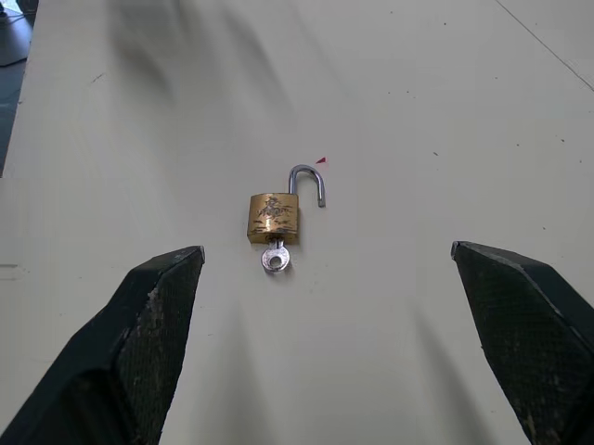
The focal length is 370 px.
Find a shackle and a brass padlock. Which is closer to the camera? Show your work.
Shackle: pixel (302, 167), depth ≈ 20.1 cm
Brass padlock: pixel (273, 224), depth ≈ 16.9 cm
Depths: 16.9 < 20.1
Closer: brass padlock
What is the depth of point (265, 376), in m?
0.143
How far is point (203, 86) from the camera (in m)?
0.234
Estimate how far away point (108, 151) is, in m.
0.199
